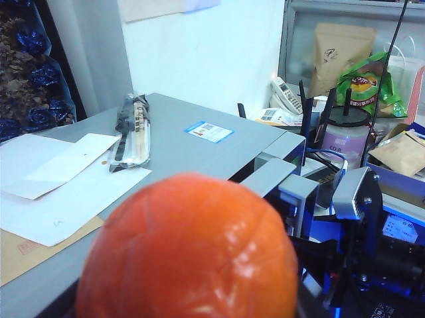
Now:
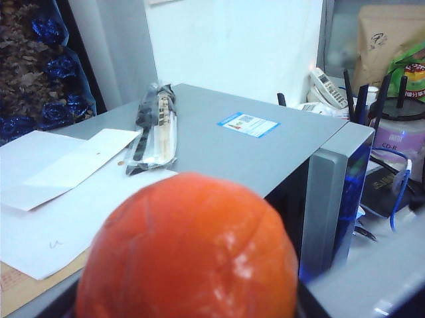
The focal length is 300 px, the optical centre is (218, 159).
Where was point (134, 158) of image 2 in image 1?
[115, 159]
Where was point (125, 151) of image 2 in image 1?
[108, 153]
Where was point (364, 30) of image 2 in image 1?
[319, 45]
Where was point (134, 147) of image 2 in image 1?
[115, 149]
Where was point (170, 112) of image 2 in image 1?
[144, 120]
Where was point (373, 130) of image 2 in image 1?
[304, 138]
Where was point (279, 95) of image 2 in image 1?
[239, 104]
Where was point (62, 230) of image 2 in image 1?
[62, 213]
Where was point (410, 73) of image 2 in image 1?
[355, 85]
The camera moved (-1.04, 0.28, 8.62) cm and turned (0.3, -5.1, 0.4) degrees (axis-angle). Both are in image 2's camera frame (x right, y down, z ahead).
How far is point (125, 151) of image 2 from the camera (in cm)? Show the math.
Same point in image 1: (108, 153)
Lens distortion: small
Without the rotation = (108, 153) rotated by (-0.3, 5.1, -0.4) degrees = (137, 155)
Parallax in x = 137 - 125 = 12 px
Pixels from centre = 137 - 218 = -81 px
Depth = (focal length * move right - pixels from centre * move ahead) / parallax = (300 * (-1.04) - (-81) * 8.62) / 12 = (-312 - (-698.22)) / 12 = 386.22 / 12 = 32.2 cm
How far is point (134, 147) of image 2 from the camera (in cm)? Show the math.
Same point in image 1: (115, 149)
Lens distortion: small
Without the rotation = (115, 149) rotated by (-0.3, 5.1, -0.4) degrees = (144, 151)
Parallax in x = 144 - 134 = 10 px
Pixels from centre = 144 - 218 = -74 px
Depth = (focal length * move right - pixels from centre * move ahead) / parallax = (300 * (-1.04) - (-74) * 8.62) / 10 = (-312 - (-637.88)) / 10 = 325.88 / 10 = 32.6 cm
